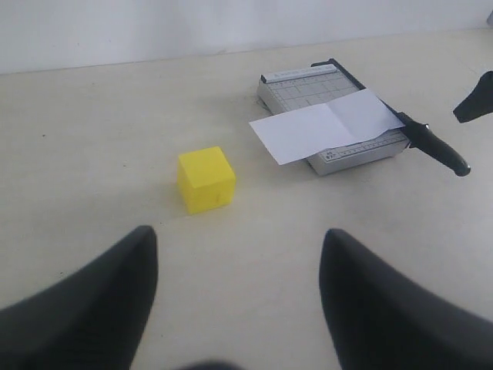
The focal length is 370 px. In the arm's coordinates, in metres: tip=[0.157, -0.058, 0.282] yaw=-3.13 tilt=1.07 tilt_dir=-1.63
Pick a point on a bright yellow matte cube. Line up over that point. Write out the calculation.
Bright yellow matte cube: pixel (206, 175)
Going straight down, the gripper lands: below the image
Offset right in the image ≈ -0.001 m
Offset up in the image ≈ 0.251 m
Image right, in the arm's axes = (cos(yaw), sin(yaw)) = (cos(-3.13), sin(-3.13)) = (-1.000, -0.012)
Image up, in the arm's axes = (-sin(yaw), cos(yaw)) = (0.012, -1.000)
Move = offset right * image right + offset up * image up = -0.001 * (-1.000, -0.012) + 0.251 * (0.012, -1.000) = (0.004, -0.251) m
Target = tip + move = (0.157, -0.058) + (0.004, -0.251) = (0.161, -0.309) m
Distance to move = sqrt(0.004^2 + (-0.251)^2) = 0.251 m
Lined up before moving (within 0.02 m)? 0.251 >= 0.02, so no
